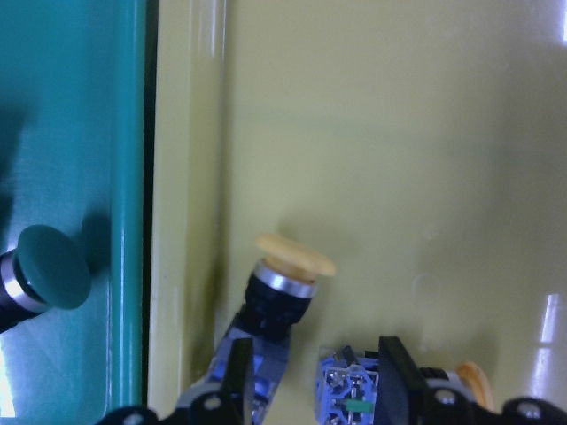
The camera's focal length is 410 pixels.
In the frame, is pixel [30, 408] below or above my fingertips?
Below.
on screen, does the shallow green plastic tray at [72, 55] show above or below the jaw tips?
Above.
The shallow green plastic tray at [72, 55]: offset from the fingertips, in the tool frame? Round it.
Left by 11 cm, then up by 13 cm, then forward by 5 cm.
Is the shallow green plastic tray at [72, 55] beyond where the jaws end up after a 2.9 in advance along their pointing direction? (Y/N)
N.
